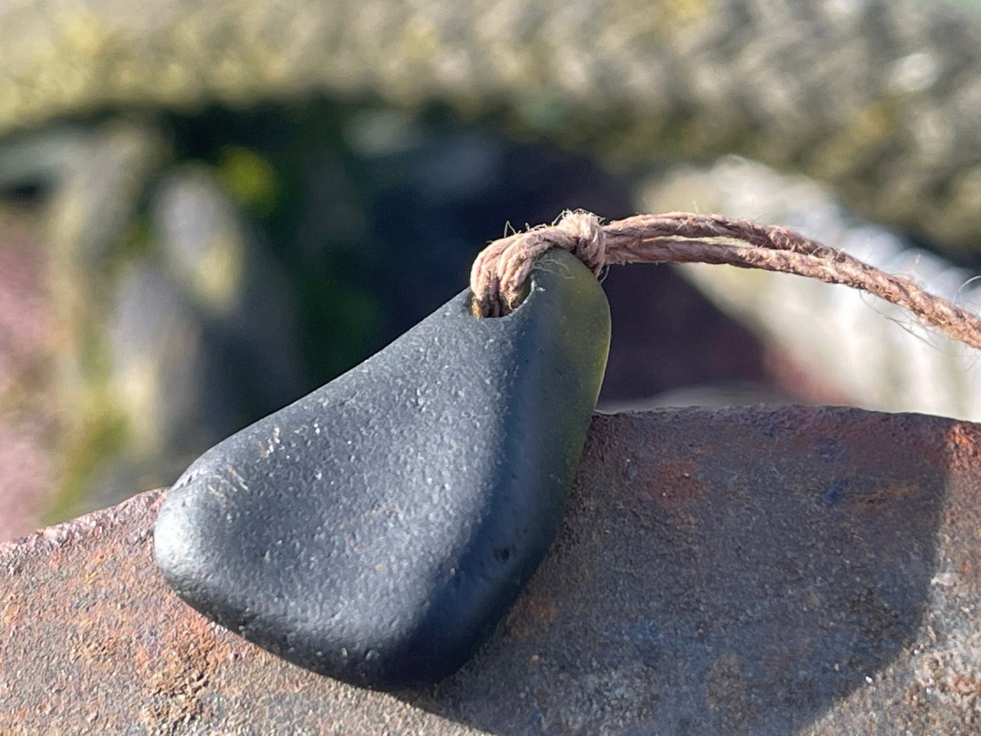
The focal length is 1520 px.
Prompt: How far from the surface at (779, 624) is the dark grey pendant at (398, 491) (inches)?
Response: About 1 in apart.

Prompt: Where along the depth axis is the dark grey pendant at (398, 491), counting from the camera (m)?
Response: Looks like 0.10 m.

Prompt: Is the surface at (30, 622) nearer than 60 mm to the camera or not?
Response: No

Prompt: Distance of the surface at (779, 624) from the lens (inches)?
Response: Roughly 4 in.

